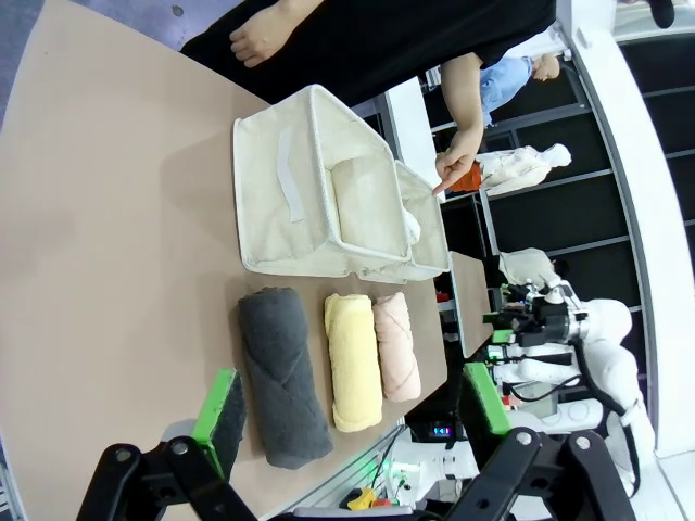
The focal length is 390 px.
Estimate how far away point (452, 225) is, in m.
4.551
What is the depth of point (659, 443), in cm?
293.8
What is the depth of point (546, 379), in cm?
186.1
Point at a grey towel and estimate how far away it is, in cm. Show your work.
Location: (282, 375)
Opposite edges: (249, 385), (312, 372)
Apparent span = √((312 − 249)² + (385 − 372)²) = 64 px
Physical span ≈ 7.5 cm
Distance = focal length × physical span ÷ apparent span = 390 × 7.5 ÷ 64 = 45.7 cm
